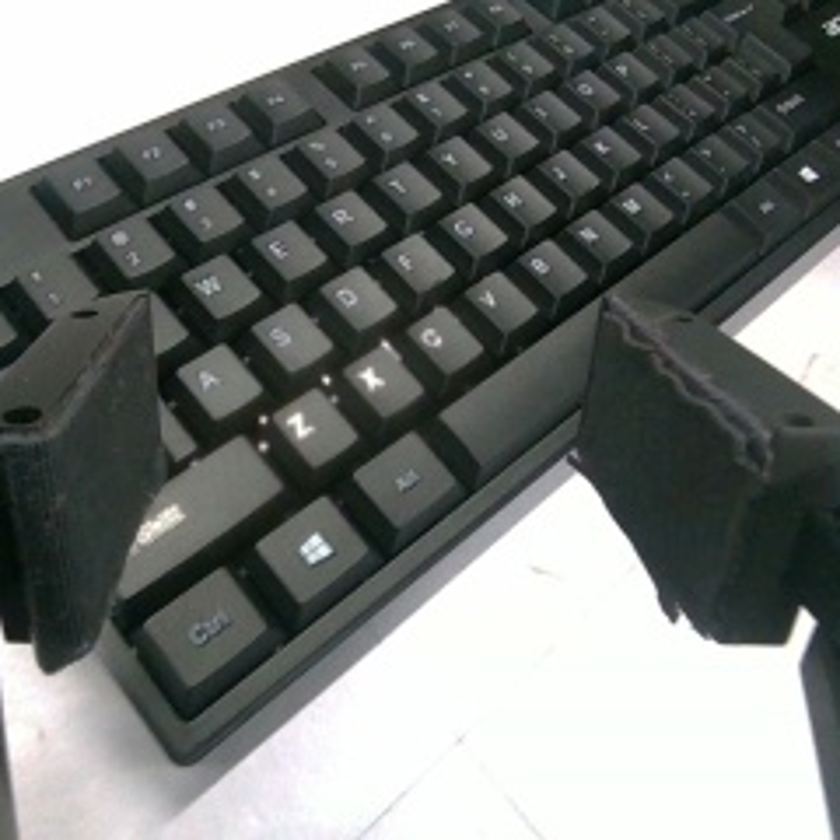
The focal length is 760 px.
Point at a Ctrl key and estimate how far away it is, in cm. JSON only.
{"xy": [204, 638], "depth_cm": 13.0}
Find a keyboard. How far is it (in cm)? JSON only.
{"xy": [379, 218], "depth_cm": 18.0}
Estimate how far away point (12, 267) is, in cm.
16.2
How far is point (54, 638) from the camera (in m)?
0.081
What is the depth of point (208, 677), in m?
0.128
